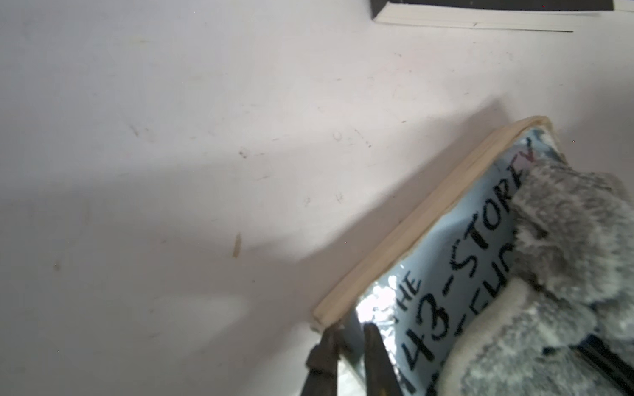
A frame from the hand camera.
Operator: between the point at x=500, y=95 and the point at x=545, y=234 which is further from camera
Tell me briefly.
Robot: It would be the point at x=500, y=95.
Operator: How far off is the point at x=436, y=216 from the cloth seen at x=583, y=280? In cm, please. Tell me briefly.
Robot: Close to 4.8 centimeters.
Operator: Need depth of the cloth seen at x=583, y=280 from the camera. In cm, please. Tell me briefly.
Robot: The cloth seen at x=583, y=280 sits about 7.5 centimeters away.
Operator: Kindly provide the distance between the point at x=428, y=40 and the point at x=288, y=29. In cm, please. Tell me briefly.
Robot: It comes to 6.8 centimeters.
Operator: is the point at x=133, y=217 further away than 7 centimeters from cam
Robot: yes
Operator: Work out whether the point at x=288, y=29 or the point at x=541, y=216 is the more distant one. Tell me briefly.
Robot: The point at x=288, y=29 is more distant.
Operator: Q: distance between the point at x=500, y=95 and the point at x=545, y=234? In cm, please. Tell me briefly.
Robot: approx 8.5 centimeters
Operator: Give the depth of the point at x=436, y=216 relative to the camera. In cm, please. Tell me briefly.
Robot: I'd say 11.2 centimeters.
